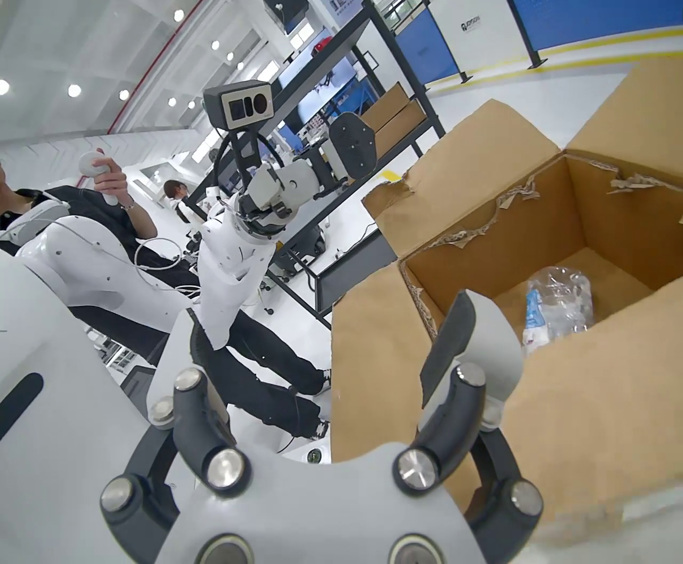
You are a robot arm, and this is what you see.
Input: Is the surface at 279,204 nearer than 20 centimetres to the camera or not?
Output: no
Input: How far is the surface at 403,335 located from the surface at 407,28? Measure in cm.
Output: The segment joining the surface at 403,335 and the surface at 407,28 has a length of 413.5 centimetres.
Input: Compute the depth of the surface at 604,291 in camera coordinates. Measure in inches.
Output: The estimated depth of the surface at 604,291 from the camera is 11.9 inches.
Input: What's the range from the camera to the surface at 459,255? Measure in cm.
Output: The surface at 459,255 appears at a camera distance of 36.8 centimetres.
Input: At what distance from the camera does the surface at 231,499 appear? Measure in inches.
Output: The z-distance from the camera to the surface at 231,499 is 2.1 inches.
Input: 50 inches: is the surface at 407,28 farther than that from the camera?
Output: yes
